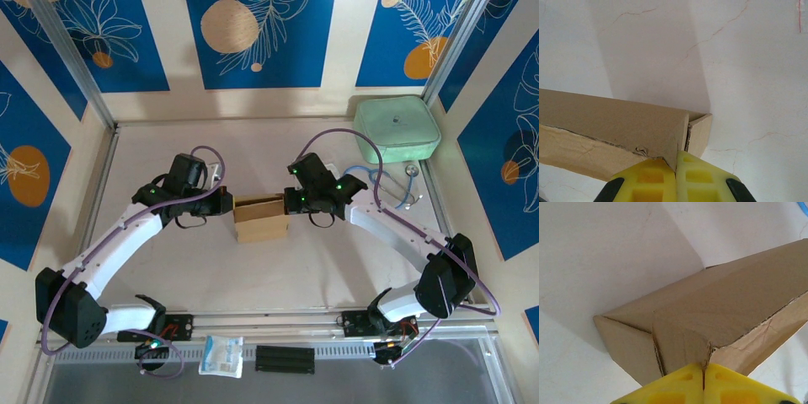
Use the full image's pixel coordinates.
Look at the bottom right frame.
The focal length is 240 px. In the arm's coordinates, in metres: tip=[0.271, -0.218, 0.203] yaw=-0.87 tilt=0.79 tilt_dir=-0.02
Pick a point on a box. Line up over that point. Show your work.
Box: at (749, 294)
Going straight down, the gripper lands at: (659, 360)
Error right in the picture: about 0.035 m
Error up in the picture: about 0.034 m
Picture right, in the arm's axes = (cos(yaw), sin(yaw)) = (cos(-0.87), sin(-0.87)) = (0.645, -0.764)
Picture up, in the arm's axes = (-sin(yaw), cos(yaw)) = (0.764, 0.645)
Move = error right * picture right + error up * picture up = 0.035 * (0.645, -0.764) + 0.034 * (0.764, 0.645) = (0.049, -0.005) m
Target = tip + move = (0.271, -0.218) + (0.049, -0.005) = (0.320, -0.223) m
Length of the move = sqrt(0.049^2 + (-0.005)^2) = 0.049 m
Lined up before the move (within 0.02 m)? 0.049 >= 0.02, so no
